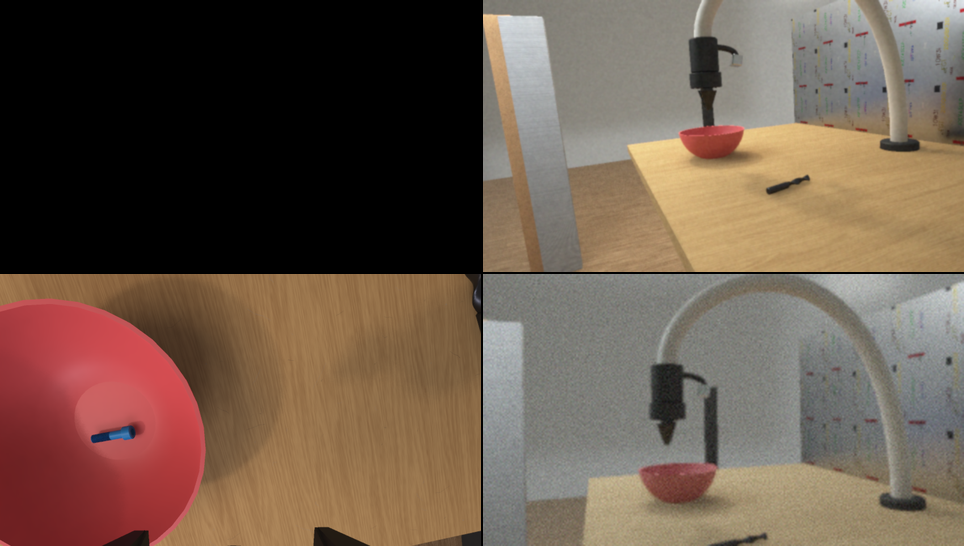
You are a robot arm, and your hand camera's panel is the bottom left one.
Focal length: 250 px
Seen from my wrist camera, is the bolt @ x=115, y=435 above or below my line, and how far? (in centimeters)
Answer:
up by 0.7
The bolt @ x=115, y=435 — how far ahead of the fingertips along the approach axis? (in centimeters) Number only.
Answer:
12.9
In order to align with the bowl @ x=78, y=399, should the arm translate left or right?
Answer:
left
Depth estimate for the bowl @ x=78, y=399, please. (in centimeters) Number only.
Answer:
23.0
